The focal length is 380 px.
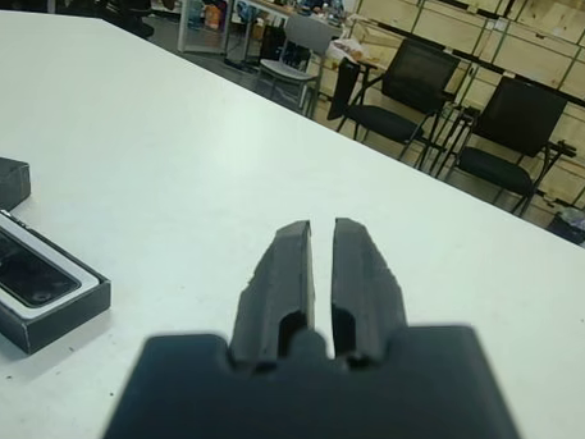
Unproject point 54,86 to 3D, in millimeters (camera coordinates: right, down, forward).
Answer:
(-298, -166, 509)

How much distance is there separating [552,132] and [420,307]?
2.511 m

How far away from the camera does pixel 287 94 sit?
3.160 meters

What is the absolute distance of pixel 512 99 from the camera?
2.158 m

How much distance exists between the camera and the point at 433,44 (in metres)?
2.685

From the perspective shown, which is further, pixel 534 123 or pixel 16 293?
pixel 534 123

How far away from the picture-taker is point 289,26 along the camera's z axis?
110.18 inches

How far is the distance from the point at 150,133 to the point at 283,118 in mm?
264

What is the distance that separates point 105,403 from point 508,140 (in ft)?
8.175

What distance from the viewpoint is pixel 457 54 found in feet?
8.548

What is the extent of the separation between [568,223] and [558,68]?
921 mm

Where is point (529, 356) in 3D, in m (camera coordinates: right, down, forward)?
(0.199, 0.115, 0.299)

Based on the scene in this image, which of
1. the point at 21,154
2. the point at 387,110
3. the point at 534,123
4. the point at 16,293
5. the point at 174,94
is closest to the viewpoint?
the point at 16,293

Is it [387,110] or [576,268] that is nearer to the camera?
[576,268]

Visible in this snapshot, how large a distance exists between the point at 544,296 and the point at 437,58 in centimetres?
237.3

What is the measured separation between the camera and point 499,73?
234.2cm

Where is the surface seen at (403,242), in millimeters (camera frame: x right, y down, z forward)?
(123, 25, 409)

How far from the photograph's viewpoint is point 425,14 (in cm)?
270.1

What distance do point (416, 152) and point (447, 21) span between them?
94.4 cm

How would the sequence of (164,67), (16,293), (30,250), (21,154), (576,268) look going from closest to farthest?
(16,293)
(30,250)
(21,154)
(576,268)
(164,67)

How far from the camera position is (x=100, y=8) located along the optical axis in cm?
256.7

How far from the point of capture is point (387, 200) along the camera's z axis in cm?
49.1

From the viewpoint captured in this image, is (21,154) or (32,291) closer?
(32,291)
